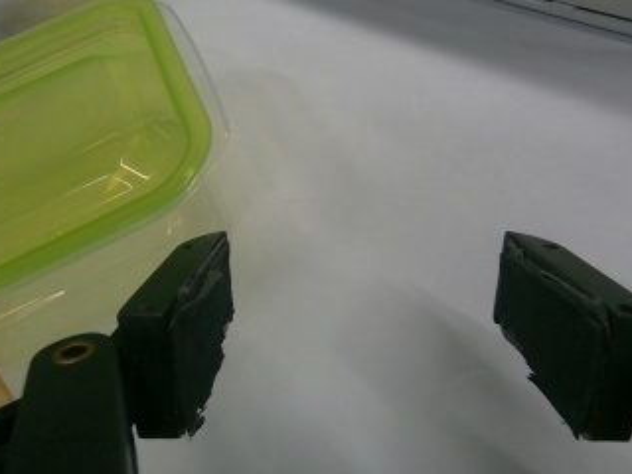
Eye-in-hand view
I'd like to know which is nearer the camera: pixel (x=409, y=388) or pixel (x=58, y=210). Should be pixel (x=409, y=388).
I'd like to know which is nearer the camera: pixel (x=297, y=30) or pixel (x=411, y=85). Should be pixel (x=411, y=85).
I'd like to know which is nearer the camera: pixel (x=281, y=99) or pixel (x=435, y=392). Should be pixel (x=435, y=392).
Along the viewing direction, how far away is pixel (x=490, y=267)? It's roughly 5.3 inches from the lens.
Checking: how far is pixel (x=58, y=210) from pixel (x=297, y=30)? approx 5.4 inches
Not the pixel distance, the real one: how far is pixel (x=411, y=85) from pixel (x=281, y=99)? It comes to 2.2 inches.
